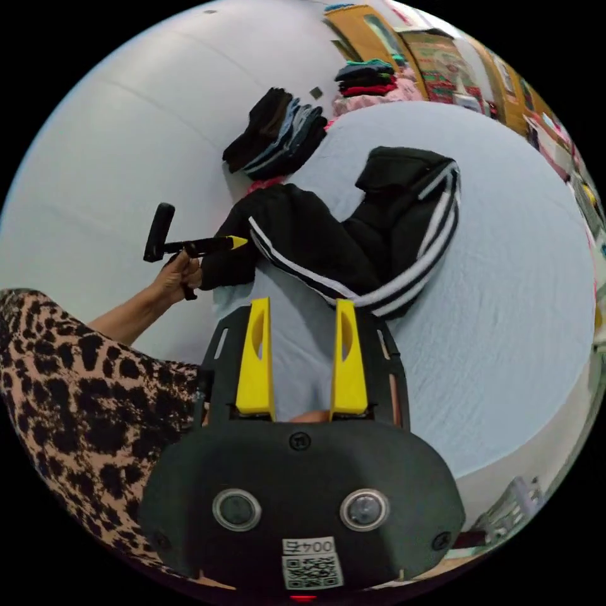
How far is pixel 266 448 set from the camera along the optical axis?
42 mm

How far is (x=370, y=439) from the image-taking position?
44 millimetres

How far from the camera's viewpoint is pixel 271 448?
0.138 feet

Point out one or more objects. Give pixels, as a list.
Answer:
- pants (353, 240)

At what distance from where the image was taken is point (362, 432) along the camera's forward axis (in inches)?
1.79

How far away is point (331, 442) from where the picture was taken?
0.04 metres

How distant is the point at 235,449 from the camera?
0.04 m

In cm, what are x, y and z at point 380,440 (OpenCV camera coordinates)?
(2.4, 4.2, 4.3)

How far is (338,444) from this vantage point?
4.3cm

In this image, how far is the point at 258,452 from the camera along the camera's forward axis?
0.04 metres
